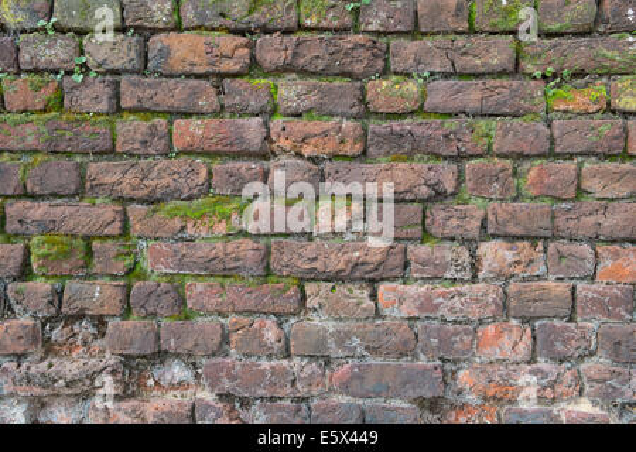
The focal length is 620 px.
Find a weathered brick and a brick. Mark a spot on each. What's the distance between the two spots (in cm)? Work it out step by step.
Weathered brick: at (337, 260), depth ~ 106.2 cm
Brick: at (399, 177), depth ~ 105.1 cm
Gap across the image ~ 17.6 cm
Depth gap = 106.2 - 105.1 = 1.1 cm
Total distance = sqrt(gap across the image**2 + depth gap**2) = sqrt(17.6**2 + 1.1**2) = 17.6 cm
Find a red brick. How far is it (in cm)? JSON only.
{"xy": [322, 55], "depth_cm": 104.8}
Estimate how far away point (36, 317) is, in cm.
109.5
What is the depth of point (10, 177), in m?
1.075
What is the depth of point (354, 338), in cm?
106.9
